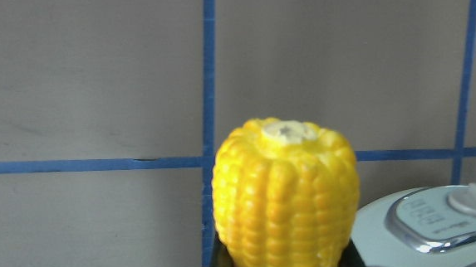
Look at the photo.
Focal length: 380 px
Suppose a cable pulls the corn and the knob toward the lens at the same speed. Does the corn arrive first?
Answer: yes
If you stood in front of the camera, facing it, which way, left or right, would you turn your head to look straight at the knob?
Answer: left
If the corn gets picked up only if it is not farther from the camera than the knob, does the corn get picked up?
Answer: yes
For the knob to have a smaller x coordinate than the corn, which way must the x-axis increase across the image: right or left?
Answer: left
